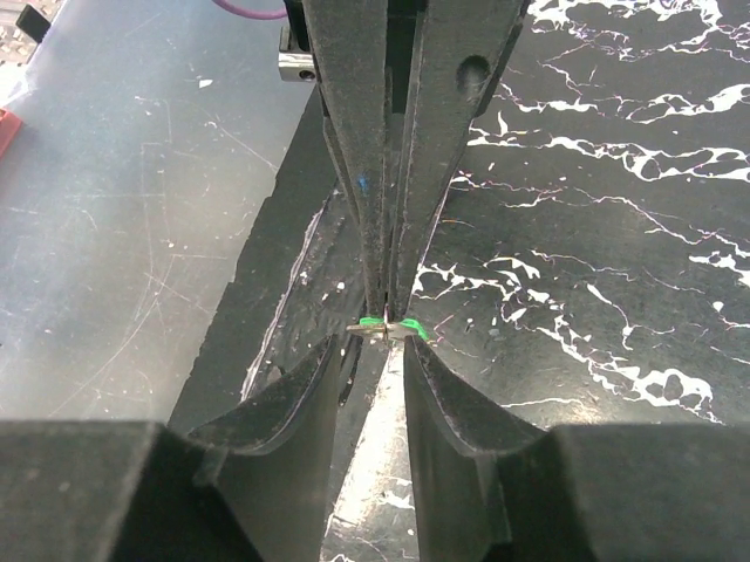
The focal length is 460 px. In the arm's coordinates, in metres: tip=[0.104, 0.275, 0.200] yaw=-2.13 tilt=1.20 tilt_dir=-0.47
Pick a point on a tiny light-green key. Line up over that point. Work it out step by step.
Tiny light-green key: pixel (387, 328)
Going straight down, the gripper lands at: (430, 397)
Offset right in the image ≈ 0.005 m (as if seen from straight overhead; perspective puts the point's pixel left of the landing spot)
Offset up in the image ≈ 0.007 m
Image right, in the arm's axes = (cos(yaw), sin(yaw)) = (cos(-2.13), sin(-2.13)) = (-0.531, -0.848)
Image up, in the arm's axes = (-sin(yaw), cos(yaw)) = (0.848, -0.531)
Move = offset right · image right + offset up · image up = 0.005 · (-0.531, -0.848) + 0.007 · (0.848, -0.531) = (0.003, -0.008) m
Goal = tip + move = (0.104, 0.275) + (0.003, -0.008) = (0.107, 0.267) m
Distance to move = √(0.003² + (-0.008)²) = 0.009 m
Lined up to begin with (within 0.02 m)? 0.009 < 0.02, so yes
